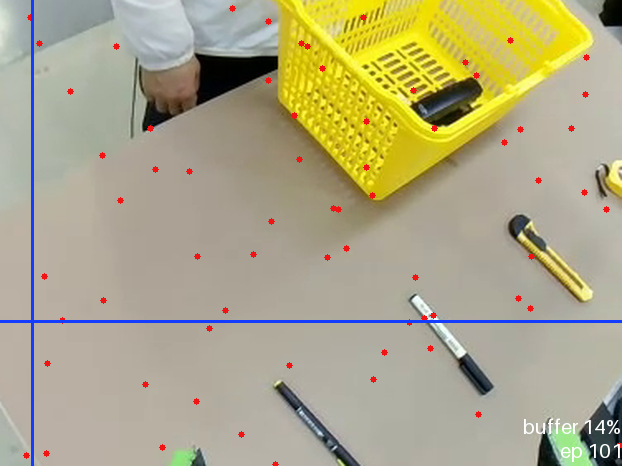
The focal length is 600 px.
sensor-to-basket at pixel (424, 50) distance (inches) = 34.2
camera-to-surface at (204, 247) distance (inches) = 25.1
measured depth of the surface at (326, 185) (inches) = 28.0
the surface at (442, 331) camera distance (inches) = 25.4
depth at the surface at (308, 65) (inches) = 24.8
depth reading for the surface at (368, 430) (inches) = 22.9
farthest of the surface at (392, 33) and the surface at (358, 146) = surface at (392, 33)
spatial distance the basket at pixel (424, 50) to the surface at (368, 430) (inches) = 22.4
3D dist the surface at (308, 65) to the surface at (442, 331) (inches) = 12.9
